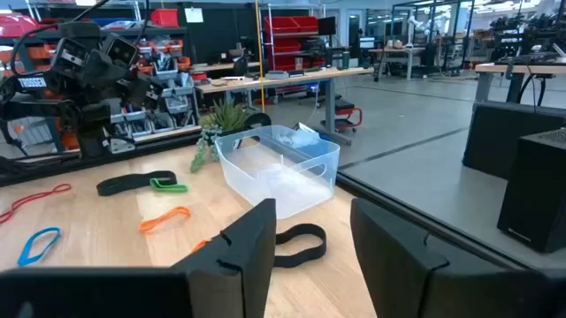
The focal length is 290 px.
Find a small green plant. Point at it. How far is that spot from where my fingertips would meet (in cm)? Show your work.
Where the fingertips would meet: pixel (312, 209), depth ≈ 10.9 cm
Small green plant: pixel (226, 117), depth ≈ 62.8 cm
Forward = object depth − fingertip depth = 62.8 − 10.9 = 51.9 cm
Right of the fingertips ≈ -13.7 cm
Down from the fingertips ≈ -11.2 cm
Straight-line distance = √(forward² + right² + down²) = √(51.9² + (-13.7)² + (-11.2)²) = 54.8 cm
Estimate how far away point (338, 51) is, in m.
3.167
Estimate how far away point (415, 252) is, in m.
0.065
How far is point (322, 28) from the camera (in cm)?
397.9
